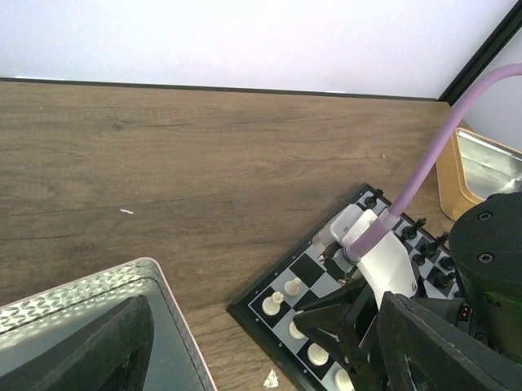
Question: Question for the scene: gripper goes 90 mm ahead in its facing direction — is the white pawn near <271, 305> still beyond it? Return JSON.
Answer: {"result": true}

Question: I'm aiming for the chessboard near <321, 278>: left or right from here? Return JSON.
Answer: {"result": "right"}

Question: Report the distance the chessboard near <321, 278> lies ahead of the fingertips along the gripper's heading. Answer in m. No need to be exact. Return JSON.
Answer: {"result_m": 0.21}

